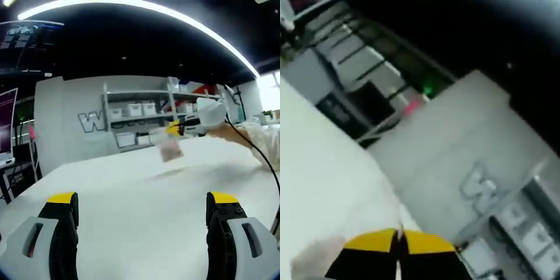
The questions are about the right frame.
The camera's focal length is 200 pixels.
> The bag @ x=317, y=260 nearer to the lens than the spot at x=351, y=7? Answer in JSON.
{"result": true}
> So how far away from us is the spot at x=467, y=155 in this picture (meters)? Answer in JSON.
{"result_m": 2.78}
> How much is the distance from the bag @ x=317, y=260 to the spot at x=414, y=211 (meters)? Answer in JSON.
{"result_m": 2.51}
> 2.1 metres: is the spot at x=412, y=111 farther than that from the camera? Answer in JSON.
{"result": true}
> How far into the scene is the spot at x=498, y=99, counting from the camera (meters)? Answer in JSON.
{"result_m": 2.91}
> Work out how far the spot at x=467, y=155 is from the spot at x=407, y=138. In meters, please. Answer in JSON.
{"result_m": 0.89}
